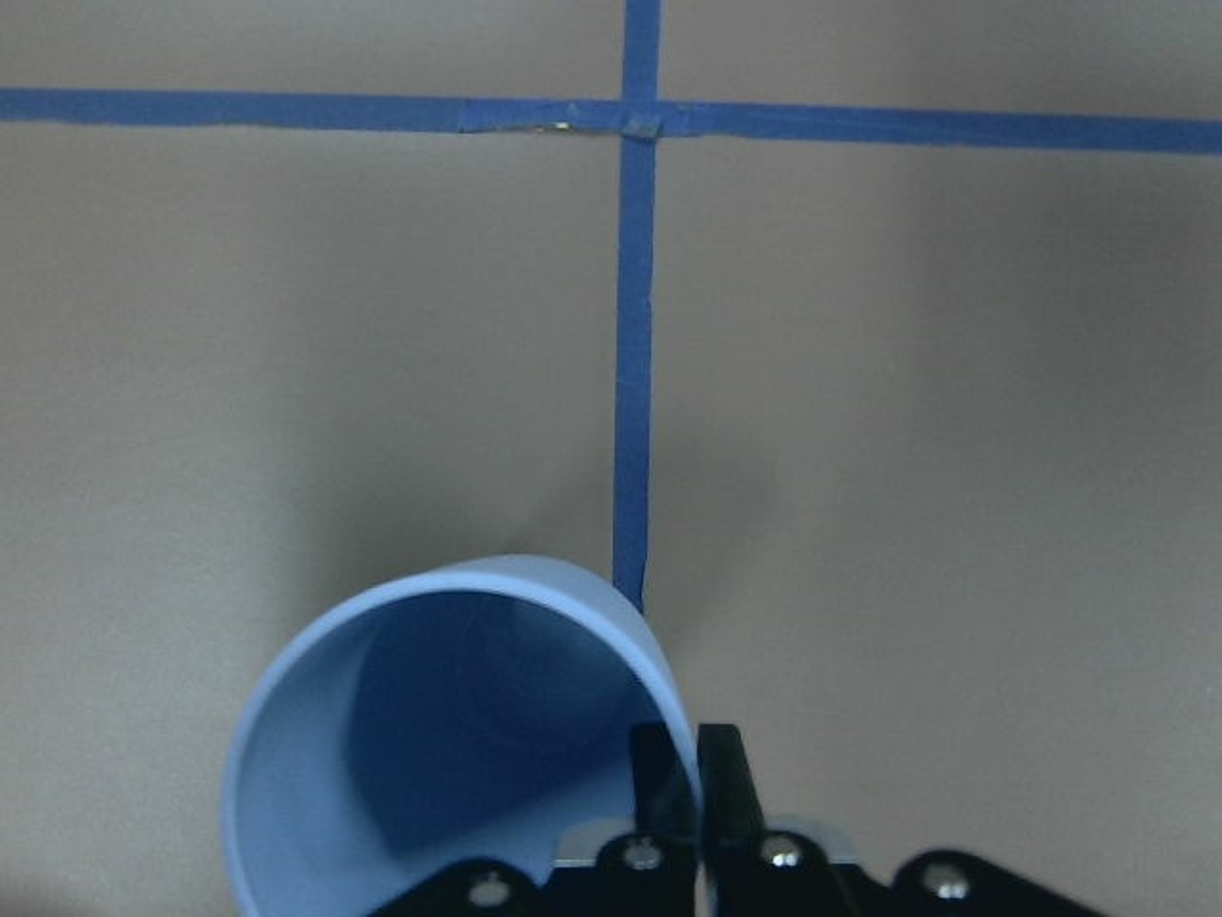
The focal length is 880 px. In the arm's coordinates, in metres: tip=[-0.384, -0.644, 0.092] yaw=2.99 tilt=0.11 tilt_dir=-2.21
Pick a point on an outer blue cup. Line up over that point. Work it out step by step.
Outer blue cup: at (447, 717)
Going straight down, the gripper lands at: (684, 778)
Gap right in the picture: about -0.052 m
Gap up in the picture: about -0.009 m (measured in the arm's xy plane; from this camera angle, the point appears above the landing spot)
Picture right, in the arm's axes = (cos(yaw), sin(yaw)) = (cos(2.99), sin(2.99)) = (-0.989, 0.151)
Picture up, in the arm's axes = (-sin(yaw), cos(yaw)) = (-0.151, -0.989)
Move = gap right * picture right + gap up * picture up = -0.052 * (-0.989, 0.151) + (-0.009) * (-0.151, -0.989) = (0.053, 0.001) m
New position = tip + move = (-0.384, -0.644) + (0.053, 0.001) = (-0.331, -0.643) m
Length of the move = sqrt(0.053^2 + 0.001^2) = 0.053 m
Lined up to begin with (within 0.02 m)? 0.053 >= 0.02, so no
